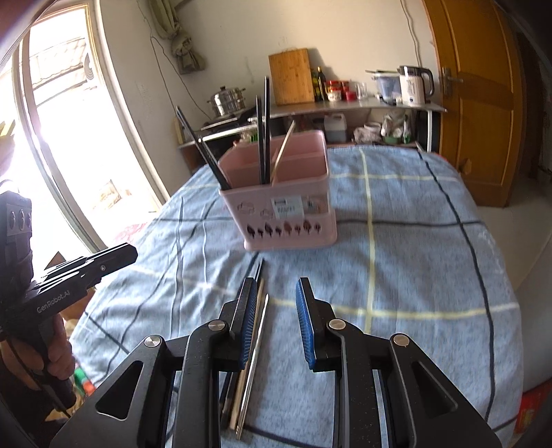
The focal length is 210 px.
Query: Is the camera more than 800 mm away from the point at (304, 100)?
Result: Yes.
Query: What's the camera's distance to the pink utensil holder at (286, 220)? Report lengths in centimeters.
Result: ~29.1 cm.
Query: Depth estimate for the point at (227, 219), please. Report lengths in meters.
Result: ~0.417 m.
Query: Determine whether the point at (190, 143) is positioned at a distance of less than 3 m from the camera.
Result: Yes.
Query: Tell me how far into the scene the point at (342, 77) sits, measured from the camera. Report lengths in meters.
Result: ~1.183 m.
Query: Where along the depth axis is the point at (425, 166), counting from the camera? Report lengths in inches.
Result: ~15.3 in.
